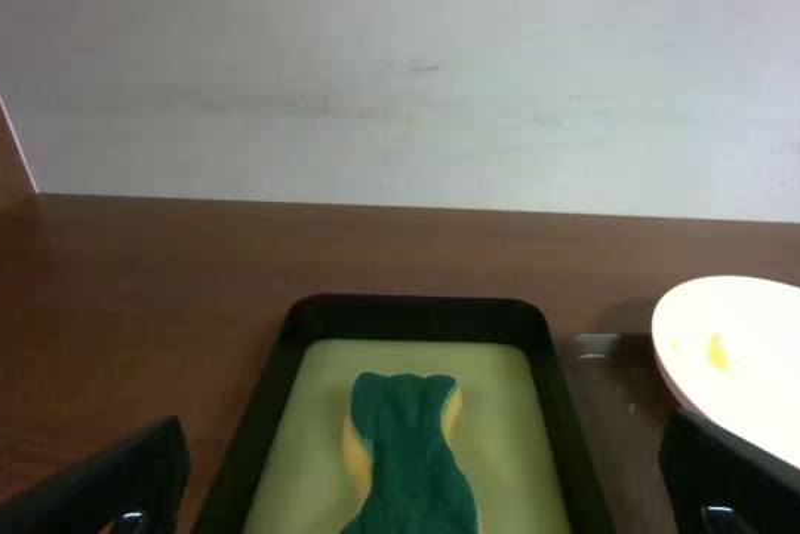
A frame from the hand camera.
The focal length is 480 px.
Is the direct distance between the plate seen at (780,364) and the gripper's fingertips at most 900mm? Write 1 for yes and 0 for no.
1
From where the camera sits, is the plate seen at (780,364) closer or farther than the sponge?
farther
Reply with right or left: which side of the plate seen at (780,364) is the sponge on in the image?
left
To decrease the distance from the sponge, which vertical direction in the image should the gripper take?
down
